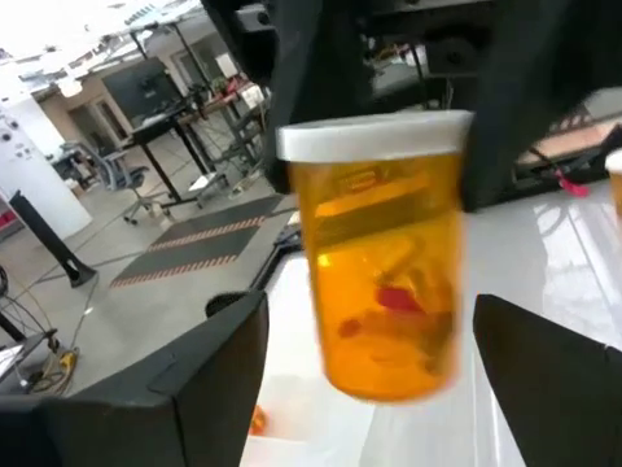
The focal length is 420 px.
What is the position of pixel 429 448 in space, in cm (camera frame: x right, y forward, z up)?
(9.9, 34.0, -17.8)

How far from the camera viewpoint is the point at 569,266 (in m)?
0.43

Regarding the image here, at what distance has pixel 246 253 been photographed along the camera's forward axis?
2930 mm

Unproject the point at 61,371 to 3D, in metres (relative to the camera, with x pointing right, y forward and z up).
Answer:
(-1.532, 2.652, -0.851)

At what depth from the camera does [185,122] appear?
4.36 meters

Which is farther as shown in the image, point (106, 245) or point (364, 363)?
point (106, 245)

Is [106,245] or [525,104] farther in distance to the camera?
[106,245]

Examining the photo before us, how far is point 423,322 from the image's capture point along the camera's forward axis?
0.10 metres

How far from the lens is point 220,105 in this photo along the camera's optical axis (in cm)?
455.6

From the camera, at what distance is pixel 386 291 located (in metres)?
0.10

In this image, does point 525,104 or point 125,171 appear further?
point 125,171

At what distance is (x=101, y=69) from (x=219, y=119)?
58.33 inches

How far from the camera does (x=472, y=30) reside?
12.3 centimetres

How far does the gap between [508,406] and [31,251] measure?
5560 mm

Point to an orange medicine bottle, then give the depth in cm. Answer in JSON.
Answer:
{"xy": [384, 286], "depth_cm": 9.7}

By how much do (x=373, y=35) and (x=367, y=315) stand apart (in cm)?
9.0

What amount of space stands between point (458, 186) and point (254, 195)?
392.7 cm

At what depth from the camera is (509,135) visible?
8.5 centimetres
